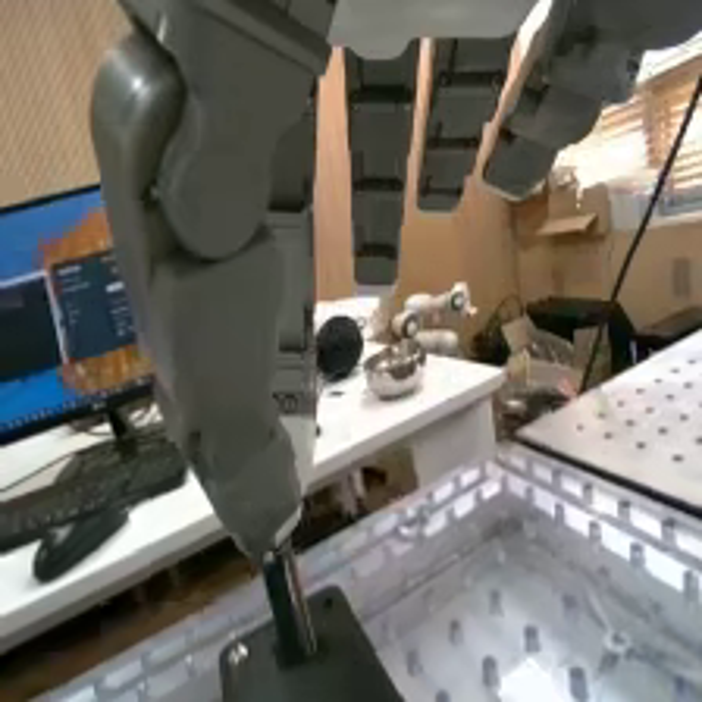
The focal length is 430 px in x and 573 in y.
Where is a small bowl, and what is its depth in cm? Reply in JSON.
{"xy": [399, 368], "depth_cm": 73.4}
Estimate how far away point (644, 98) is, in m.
2.409
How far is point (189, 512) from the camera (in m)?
0.569
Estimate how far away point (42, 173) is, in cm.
221.2
